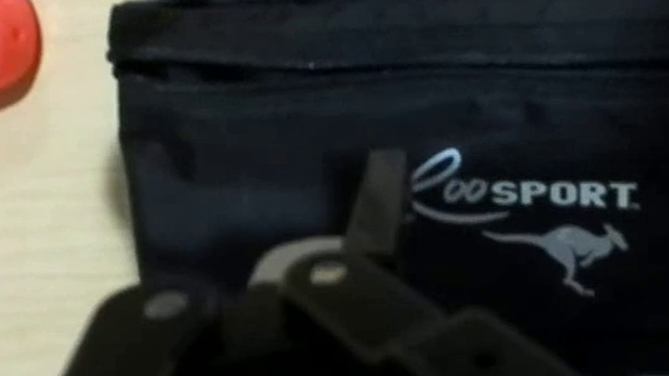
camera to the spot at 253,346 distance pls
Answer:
0.116 m.
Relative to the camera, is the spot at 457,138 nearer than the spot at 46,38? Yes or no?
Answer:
Yes.
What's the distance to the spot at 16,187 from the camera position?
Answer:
0.262 m.
